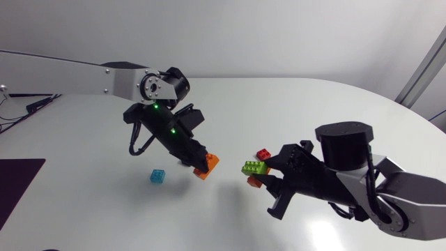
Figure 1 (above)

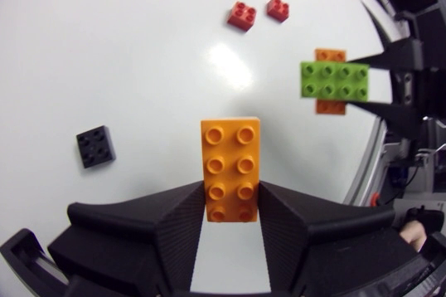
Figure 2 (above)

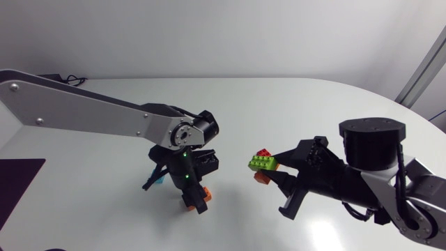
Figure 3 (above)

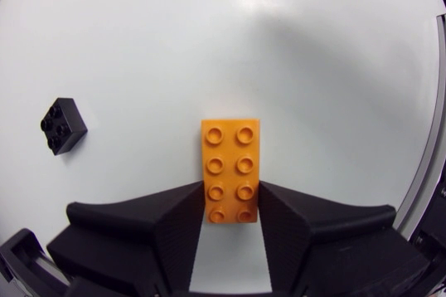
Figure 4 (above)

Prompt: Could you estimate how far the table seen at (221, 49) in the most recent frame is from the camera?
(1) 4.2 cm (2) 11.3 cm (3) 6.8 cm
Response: 2

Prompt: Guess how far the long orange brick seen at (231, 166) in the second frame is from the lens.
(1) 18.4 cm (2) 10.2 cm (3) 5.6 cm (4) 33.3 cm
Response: 2

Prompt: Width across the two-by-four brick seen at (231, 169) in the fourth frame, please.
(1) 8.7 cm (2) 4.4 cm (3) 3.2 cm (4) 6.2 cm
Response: 3

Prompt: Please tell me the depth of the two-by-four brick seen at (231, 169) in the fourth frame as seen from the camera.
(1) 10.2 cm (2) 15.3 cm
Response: 1

